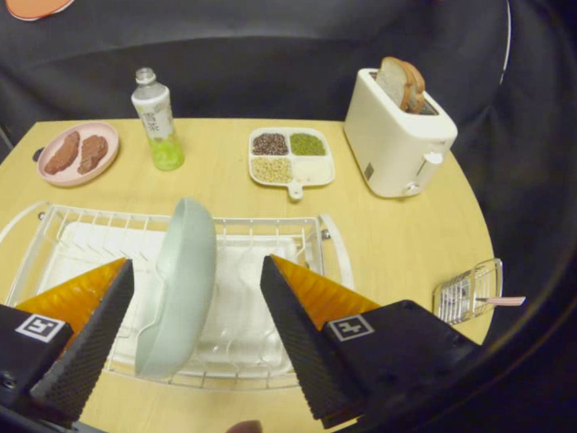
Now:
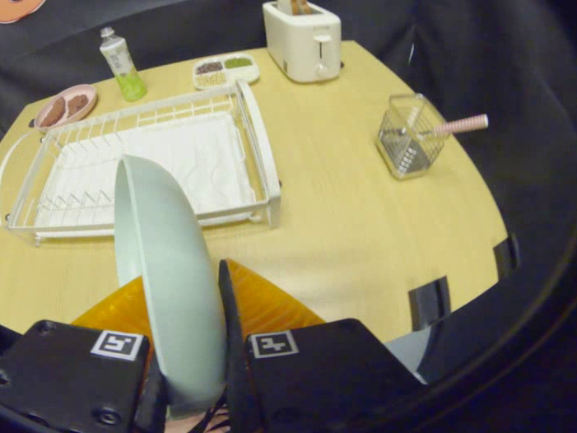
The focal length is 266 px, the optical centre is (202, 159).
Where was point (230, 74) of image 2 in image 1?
[296, 164]
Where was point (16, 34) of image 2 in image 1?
[35, 36]
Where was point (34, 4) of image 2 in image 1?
[60, 2]
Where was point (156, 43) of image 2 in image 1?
[205, 85]
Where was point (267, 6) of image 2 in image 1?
[363, 75]
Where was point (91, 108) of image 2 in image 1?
[110, 164]
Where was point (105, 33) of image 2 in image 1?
[144, 78]
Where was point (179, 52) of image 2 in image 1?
[231, 102]
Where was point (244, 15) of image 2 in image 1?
[322, 67]
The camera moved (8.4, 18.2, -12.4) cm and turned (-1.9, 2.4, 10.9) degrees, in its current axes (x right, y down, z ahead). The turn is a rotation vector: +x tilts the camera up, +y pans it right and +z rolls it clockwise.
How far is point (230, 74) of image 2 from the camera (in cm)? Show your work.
Match in image 1: (296, 164)
Lens distortion: too large to triangulate
Depth ≈ 61.0 cm
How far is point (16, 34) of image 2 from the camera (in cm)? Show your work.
Match in image 1: (35, 36)
Lens distortion: too large to triangulate
Depth ≈ 63.4 cm
